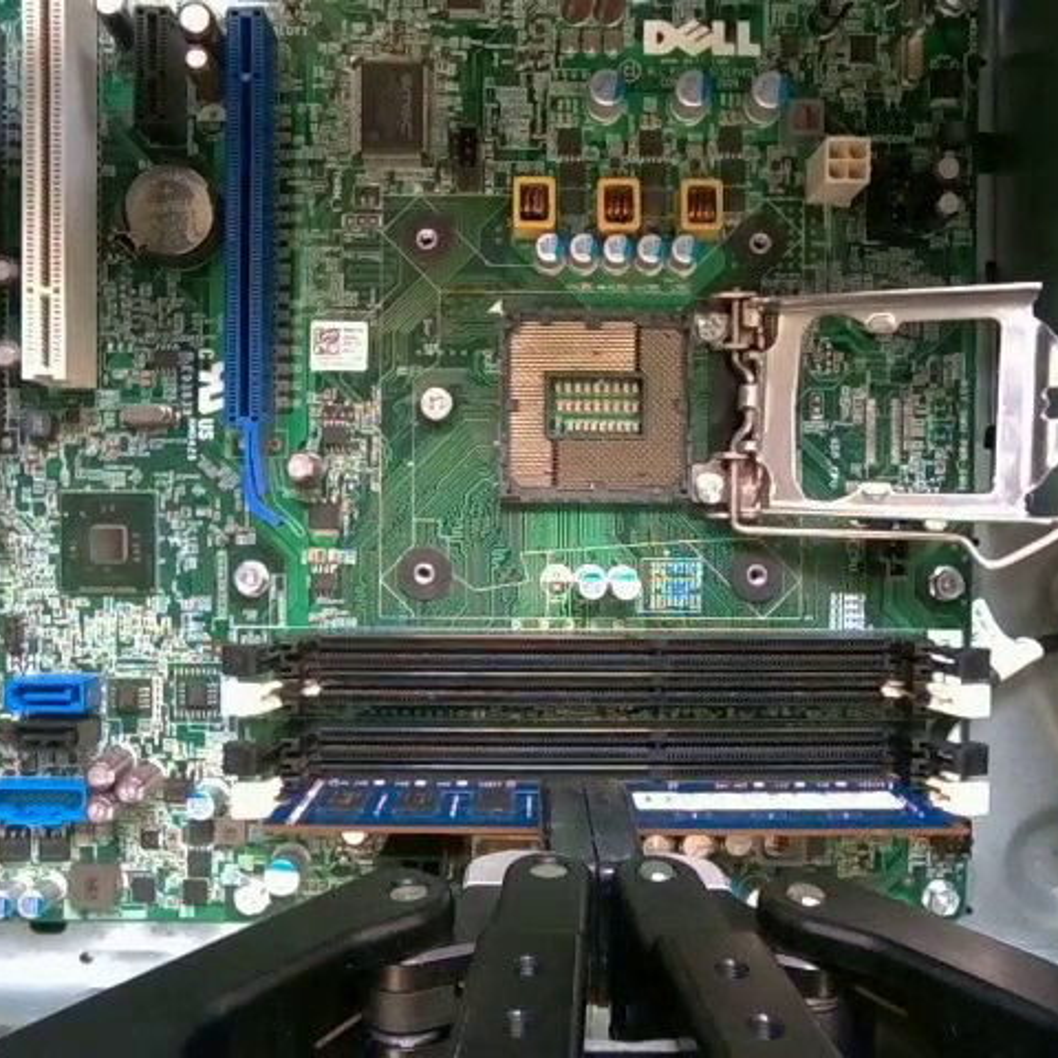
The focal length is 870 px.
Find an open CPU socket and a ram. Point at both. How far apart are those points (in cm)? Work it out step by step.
Open CPU socket: pixel (589, 408), depth ≈ 19.6 cm
Ram: pixel (408, 801), depth ≈ 18.3 cm
Gap in the image plane ≈ 9.3 cm
Depth gap = 19.6 − 18.3 = 1.3 cm
Straight-line distance = √(gap in the image plane² + depth gap²) = √(9.3² + 1.3²) = 9.4 cm
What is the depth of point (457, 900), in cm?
11.3
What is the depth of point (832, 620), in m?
0.198
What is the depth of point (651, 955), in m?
0.095
